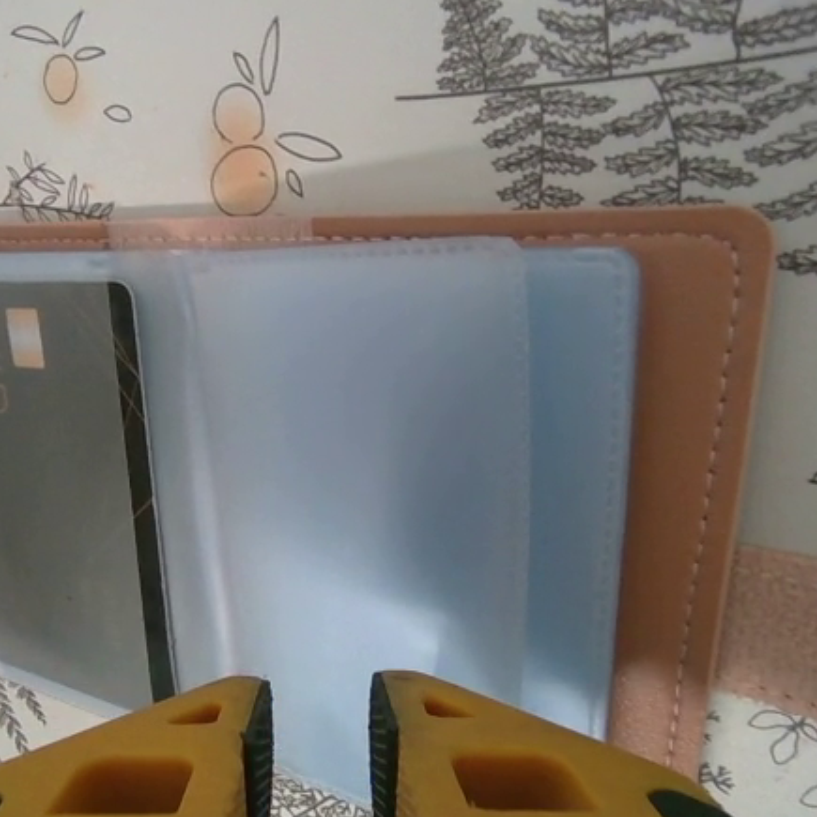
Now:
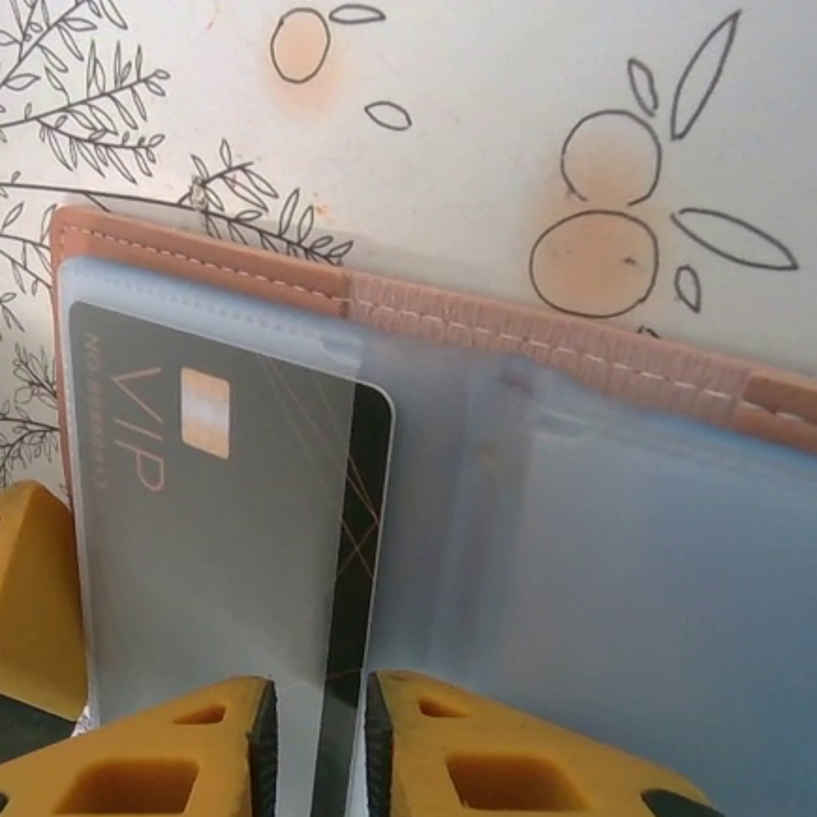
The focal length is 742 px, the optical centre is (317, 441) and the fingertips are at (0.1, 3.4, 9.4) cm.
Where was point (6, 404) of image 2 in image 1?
out of view
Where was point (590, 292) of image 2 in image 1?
[247, 199]
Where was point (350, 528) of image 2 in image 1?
[124, 390]
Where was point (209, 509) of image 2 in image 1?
[45, 416]
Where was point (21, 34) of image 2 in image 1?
out of view
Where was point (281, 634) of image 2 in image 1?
[98, 493]
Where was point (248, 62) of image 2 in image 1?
[32, 96]
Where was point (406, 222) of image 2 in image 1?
[141, 181]
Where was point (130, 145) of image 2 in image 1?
out of view
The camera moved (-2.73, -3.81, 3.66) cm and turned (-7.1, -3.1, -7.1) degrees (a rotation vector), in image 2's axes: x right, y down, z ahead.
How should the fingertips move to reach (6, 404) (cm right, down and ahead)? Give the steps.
Same point in image 1: out of view, so can't triangulate
Estimated depth: about 14.9 cm
Right of the camera = (x - centre x) * depth / focal length = (6 - 317) * 14.9 / 742 = -6.2 cm
Down from the camera = (y - centre y) * depth / focal length = (404 - 441) * 14.9 / 742 = -0.7 cm
Offset = (right, down, depth) - fingertips = (-6.2, -0.7, 14.9) - (0.1, 3.4, 9.4) = (-6.3, -4.1, 5.5) cm
Between the fingers? no
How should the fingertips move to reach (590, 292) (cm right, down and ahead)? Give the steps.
Same point in image 1: (247, 199)
Lens distortion: small
Without the rotation = (247, 199) rotated by (7.1, 3.1, 7.1) degrees = (323, 89)
Disparity in x = 323 - 590 = -267 px
Pixels from centre = 323 - 317 = 6 px
Depth = (focal length * move right - pixels from centre * move ahead) / disparity = (742 * (-2.73) - 6 * 3.66) / (-267) = (-2025.66 - 21.96) / (-267) = -2047.62 / (-267) = 7.7 cm
Right of the camera = (x - centre x) * depth / focal length = (590 - 317) * 7.7 / 742 = 2.8 cm
Down from the camera = (y - centre y) * depth / focal length = (292 - 441) * 7.7 / 742 = -1.5 cm
Offset = (right, down, depth) - fingertips = (2.8, -1.5, 7.7) - (0.1, 3.4, 9.4) = (2.7, -4.9, -1.7) cm
Between the fingers? no
